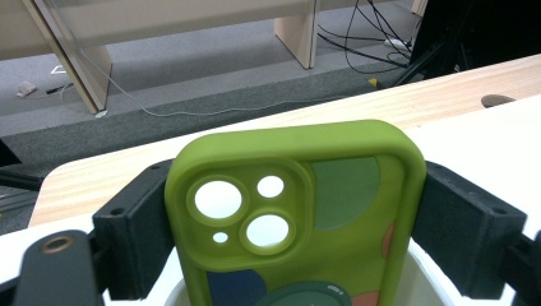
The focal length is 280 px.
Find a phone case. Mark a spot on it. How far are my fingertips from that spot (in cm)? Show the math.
Where the fingertips would meet: pixel (293, 171), depth ≈ 11.4 cm
Phone case: pixel (291, 199), depth ≈ 8.2 cm
Forward = object depth - fingertip depth = 8.2 - 11.4 = -3.2 cm
Right of the fingertips ≈ -0.3 cm
Down from the fingertips ≈ 0.6 cm
Total distance = √(forward² + right² + down²) = √((-3.2)² + (-0.3)² + 0.6²) = 3.3 cm
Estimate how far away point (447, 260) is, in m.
0.077
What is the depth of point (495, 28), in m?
1.095
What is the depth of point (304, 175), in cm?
7.8
